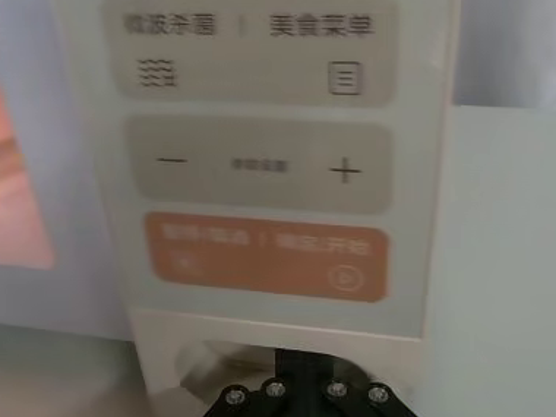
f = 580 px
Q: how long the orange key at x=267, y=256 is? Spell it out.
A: Six centimetres
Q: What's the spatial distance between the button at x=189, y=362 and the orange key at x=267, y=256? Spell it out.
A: Five centimetres
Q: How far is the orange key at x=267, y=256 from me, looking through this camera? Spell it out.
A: Fourteen centimetres
